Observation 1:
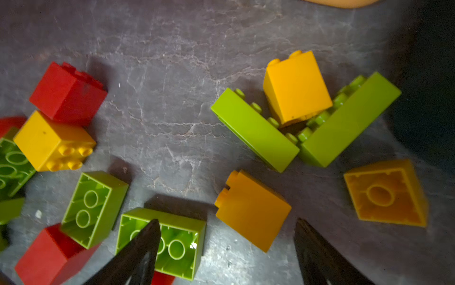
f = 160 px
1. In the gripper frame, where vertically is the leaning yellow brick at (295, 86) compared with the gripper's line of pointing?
up 68 mm
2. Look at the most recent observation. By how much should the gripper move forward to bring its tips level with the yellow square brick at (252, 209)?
about 12 mm
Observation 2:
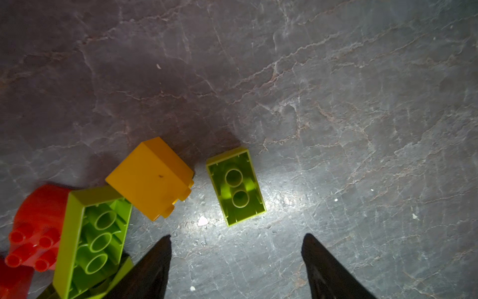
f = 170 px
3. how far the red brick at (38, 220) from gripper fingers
about 135 mm
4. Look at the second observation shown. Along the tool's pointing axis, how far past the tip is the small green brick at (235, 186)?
about 37 mm
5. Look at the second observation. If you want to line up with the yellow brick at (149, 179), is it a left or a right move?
left
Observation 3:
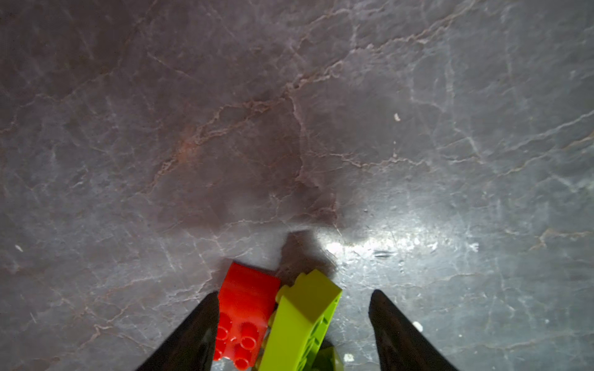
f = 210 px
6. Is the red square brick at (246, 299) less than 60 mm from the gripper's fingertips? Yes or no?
yes
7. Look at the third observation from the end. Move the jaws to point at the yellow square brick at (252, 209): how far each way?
right 19 mm and up 2 mm
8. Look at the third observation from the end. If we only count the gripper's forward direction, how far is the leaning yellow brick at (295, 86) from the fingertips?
about 49 mm
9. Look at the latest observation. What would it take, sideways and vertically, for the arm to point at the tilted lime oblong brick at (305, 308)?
right 6 mm and down 6 mm
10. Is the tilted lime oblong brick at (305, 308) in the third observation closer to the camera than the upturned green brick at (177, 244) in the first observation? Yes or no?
yes
